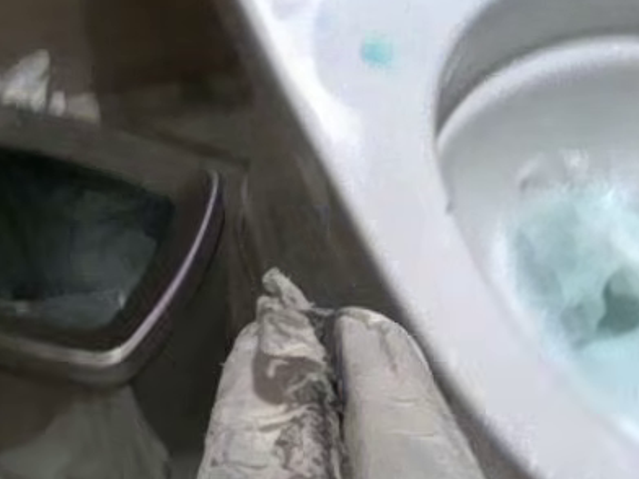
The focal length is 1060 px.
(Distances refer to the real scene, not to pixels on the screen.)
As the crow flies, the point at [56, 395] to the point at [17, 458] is 15.7 centimetres.
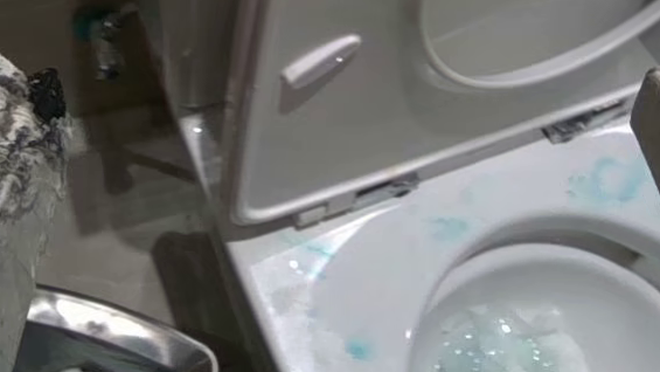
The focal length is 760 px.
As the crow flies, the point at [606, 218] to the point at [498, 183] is 8.7 centimetres.
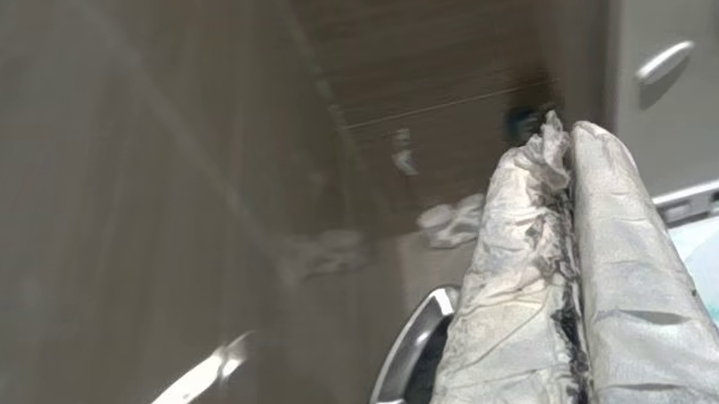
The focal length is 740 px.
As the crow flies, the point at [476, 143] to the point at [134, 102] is 68.5 centimetres.
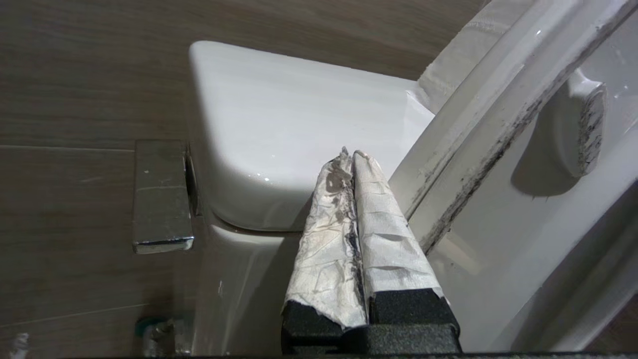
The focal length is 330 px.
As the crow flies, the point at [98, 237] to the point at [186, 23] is 32.0 centimetres.
